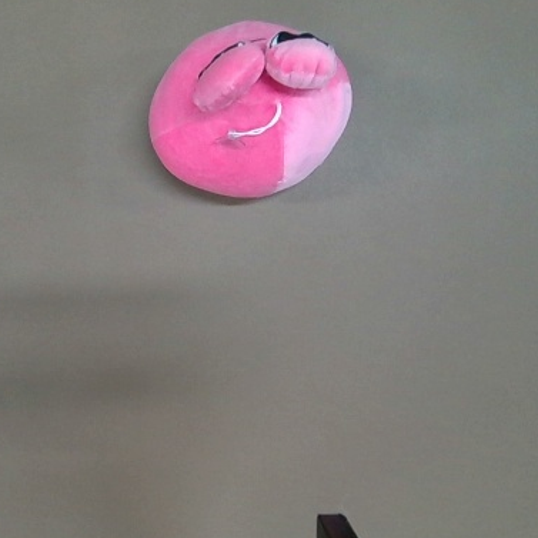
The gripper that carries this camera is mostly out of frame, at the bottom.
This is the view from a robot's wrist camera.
**Question:** How far forward, along the gripper's axis, is the toy from the tips of the jaws?
**Answer:** 30.7cm.

**Question:** Horizontal and vertical move so the jaws point at the toy?
**Answer:** 6.4cm right, then 20.4cm up.

